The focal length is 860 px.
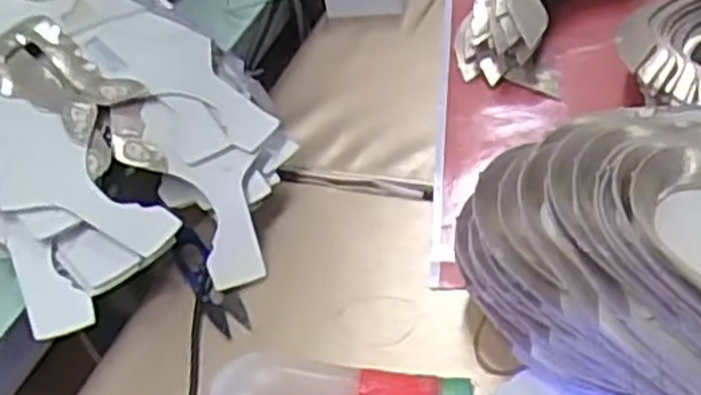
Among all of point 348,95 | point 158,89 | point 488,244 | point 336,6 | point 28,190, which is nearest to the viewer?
point 488,244

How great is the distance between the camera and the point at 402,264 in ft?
1.79

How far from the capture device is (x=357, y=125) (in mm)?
649

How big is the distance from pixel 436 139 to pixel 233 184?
5.85 inches

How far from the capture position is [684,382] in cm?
39.0

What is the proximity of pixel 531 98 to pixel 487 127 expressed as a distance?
4.8cm

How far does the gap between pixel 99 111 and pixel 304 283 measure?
183 mm

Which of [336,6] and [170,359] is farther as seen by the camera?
[336,6]

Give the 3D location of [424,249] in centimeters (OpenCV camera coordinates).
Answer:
(4.8, 3.3, 55.1)

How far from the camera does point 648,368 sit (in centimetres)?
39.6

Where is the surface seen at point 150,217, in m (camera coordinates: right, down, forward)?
(-0.123, 0.012, 0.548)

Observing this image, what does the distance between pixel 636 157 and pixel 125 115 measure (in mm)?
340

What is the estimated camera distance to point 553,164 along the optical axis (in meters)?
0.46

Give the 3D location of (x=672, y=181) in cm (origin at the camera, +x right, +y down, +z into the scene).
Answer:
(17.0, -0.8, 44.3)

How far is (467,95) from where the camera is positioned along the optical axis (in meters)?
0.65

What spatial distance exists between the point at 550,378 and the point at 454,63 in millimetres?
306

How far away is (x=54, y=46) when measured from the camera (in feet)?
2.02

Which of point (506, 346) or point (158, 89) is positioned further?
point (158, 89)

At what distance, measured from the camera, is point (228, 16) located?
739 mm

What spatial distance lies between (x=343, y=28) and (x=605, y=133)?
0.35 metres

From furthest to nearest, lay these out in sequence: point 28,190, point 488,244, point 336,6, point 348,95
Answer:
1. point 336,6
2. point 348,95
3. point 28,190
4. point 488,244

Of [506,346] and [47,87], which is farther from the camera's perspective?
[47,87]

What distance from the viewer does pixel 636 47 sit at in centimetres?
58.0
